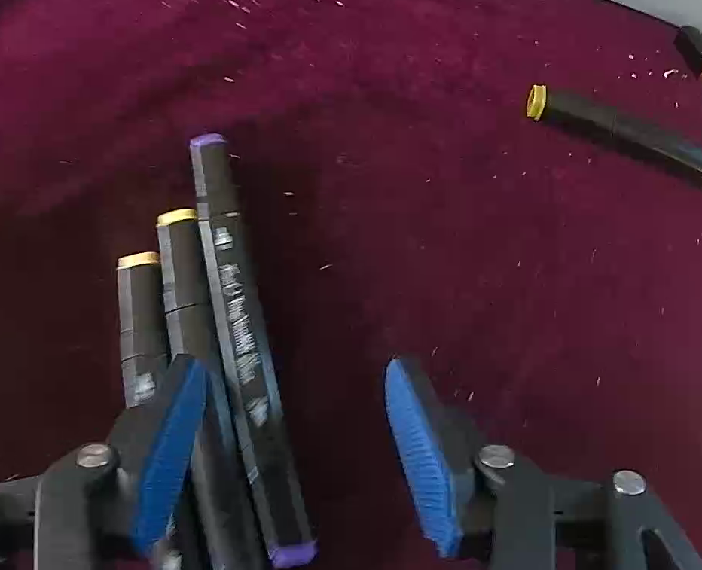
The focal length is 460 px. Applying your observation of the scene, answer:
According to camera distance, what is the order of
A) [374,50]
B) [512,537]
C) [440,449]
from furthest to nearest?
[374,50] → [440,449] → [512,537]

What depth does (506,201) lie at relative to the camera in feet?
0.470

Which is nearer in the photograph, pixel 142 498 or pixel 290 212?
pixel 142 498

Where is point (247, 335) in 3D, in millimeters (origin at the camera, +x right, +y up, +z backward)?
(-26, -13, -115)

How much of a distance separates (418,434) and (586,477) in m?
0.064

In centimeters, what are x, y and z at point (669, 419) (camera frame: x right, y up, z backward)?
(10.2, -4.4, -11.8)

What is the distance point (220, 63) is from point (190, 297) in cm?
10.3

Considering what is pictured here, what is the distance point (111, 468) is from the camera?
0.226 ft

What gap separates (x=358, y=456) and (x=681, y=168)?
160 millimetres

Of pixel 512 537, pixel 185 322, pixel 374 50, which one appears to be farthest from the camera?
pixel 374 50

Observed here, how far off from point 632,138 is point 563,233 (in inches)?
2.11

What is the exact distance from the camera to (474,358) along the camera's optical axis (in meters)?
0.126

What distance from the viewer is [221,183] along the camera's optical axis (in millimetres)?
131

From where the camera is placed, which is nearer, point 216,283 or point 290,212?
point 216,283

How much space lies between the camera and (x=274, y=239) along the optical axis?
138 millimetres

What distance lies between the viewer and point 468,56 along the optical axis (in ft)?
0.544

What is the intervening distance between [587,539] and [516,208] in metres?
0.102

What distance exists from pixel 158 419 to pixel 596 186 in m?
0.152

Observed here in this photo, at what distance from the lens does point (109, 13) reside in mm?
181

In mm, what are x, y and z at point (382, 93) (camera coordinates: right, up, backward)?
(13, 69, -158)

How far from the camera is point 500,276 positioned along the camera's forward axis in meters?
0.135

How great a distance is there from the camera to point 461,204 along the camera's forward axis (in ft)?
0.468
